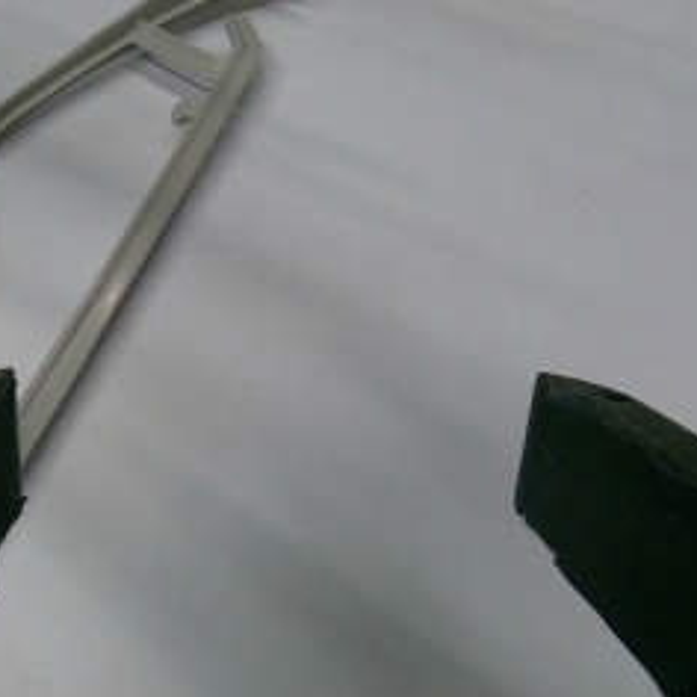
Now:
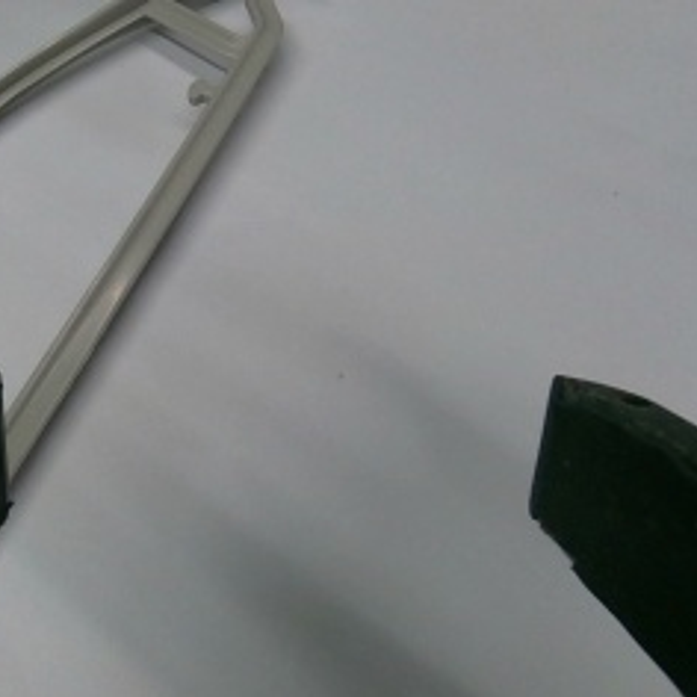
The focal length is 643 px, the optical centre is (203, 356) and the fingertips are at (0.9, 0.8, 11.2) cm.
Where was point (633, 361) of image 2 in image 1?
[614, 357]
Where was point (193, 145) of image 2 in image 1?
[178, 163]
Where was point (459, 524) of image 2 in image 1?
[447, 518]
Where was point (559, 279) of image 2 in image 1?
[538, 278]
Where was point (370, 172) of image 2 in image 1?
[349, 181]
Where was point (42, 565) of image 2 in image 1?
[57, 558]
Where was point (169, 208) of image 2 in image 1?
[158, 221]
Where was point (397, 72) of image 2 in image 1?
[373, 84]
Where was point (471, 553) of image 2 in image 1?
[459, 546]
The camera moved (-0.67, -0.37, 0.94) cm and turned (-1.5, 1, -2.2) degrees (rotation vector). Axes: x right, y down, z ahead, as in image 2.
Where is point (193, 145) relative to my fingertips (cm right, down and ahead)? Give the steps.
Match in image 1: (178, 163)
Lens distortion: small
Corrected for the turn = (178, 163) rotated by (1.5, -1, 2.2) degrees = (174, 143)
Shift in x = 174 − 193 = -19 px
Pixels from centre = 174 − 203 = -29 px
Depth = (focal length × move right − pixels from centre × move ahead) ÷ shift = (643 × (-0.67) − (-29) × 0.94) ÷ (-19) = (-430.81 − (-27.26)) ÷ (-19) = -403.55 ÷ (-19) = 21.2 cm
Right of the camera = (x − centre x) × depth ÷ focal length = (193 − 203) × 21.2 ÷ 643 = -0.3 cm
Down from the camera = (y − centre y) × depth ÷ focal length = (145 − 356) × 21.2 ÷ 643 = -7.0 cm
From the fingertips = (right, down, depth) − fingertips = (-0.3, -7.0, 21.2) − (0.9, 0.8, 11.2) = (-1.2, -7.8, 10.0) cm
If I closed now, would that point be between the fingertips? no
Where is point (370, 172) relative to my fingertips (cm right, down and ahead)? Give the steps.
Match in image 1: (349, 181)
Lens distortion: small
Corrected for the turn = (349, 181) rotated by (1.5, -1, 2.2) degrees = (345, 169)
Shift in x = 345 − 370 = -25 px
Pixels from centre = 345 − 203 = 142 px
Depth = (focal length × move right − pixels from centre × move ahead) ÷ shift = (643 × (-0.67) − 142 × 0.94) ÷ (-25) = (-430.81 − 133.48) ÷ (-25) = -564.29 ÷ (-25) = 22.6 cm
Right of the camera = (x − centre x) × depth ÷ focal length = (370 − 203) × 22.6 ÷ 643 = 5.9 cm
Down from the camera = (y − centre y) × depth ÷ focal length = (172 − 356) × 22.6 ÷ 643 = -6.5 cm
From the fingertips = (right, down, depth) − fingertips = (5.9, -6.5, 22.6) − (0.9, 0.8, 11.2) = (5.0, -7.3, 11.4) cm
If I closed now, would that point be between the fingertips? no
